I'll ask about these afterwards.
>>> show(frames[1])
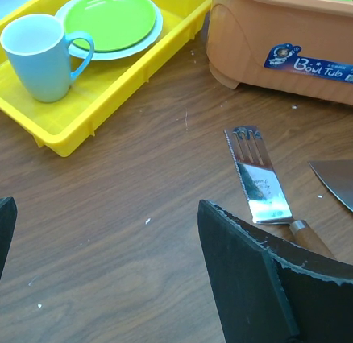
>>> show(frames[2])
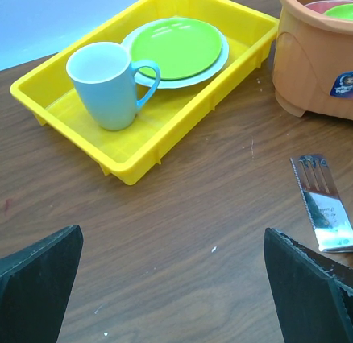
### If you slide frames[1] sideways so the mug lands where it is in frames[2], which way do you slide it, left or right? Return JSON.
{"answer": "right"}

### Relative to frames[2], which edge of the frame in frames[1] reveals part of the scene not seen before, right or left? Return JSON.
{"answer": "right"}

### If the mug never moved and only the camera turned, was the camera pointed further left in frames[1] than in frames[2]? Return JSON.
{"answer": "no"}

